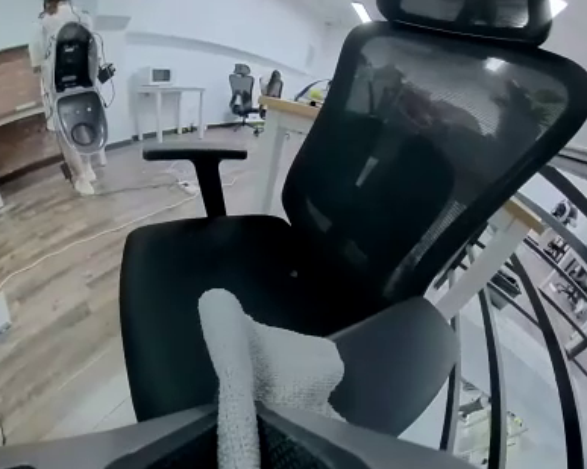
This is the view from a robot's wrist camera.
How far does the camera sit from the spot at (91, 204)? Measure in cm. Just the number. 131.4
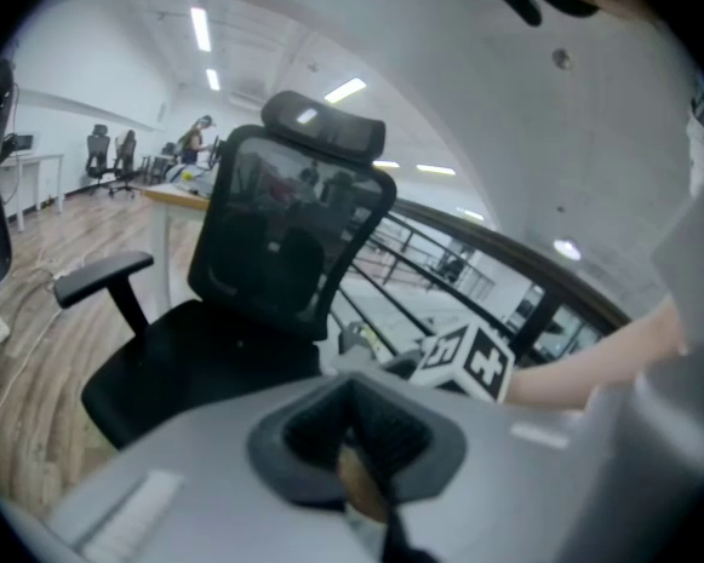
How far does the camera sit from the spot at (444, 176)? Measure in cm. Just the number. 420.6
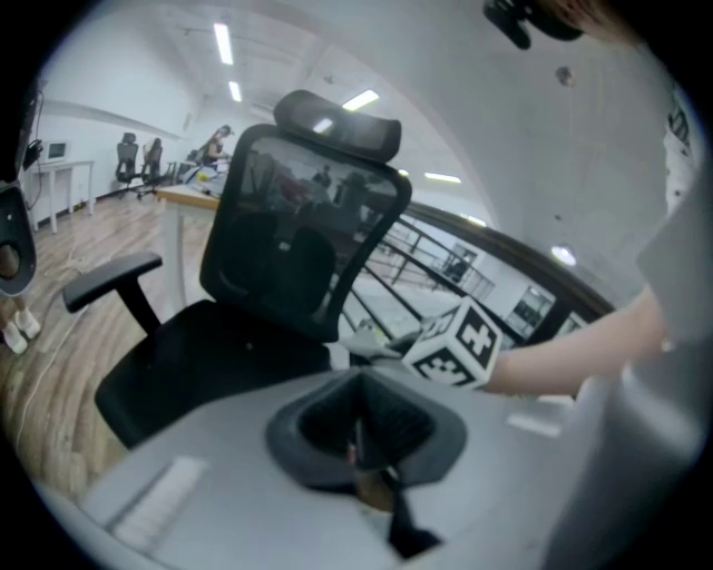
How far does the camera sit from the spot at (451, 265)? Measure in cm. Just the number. 380.2
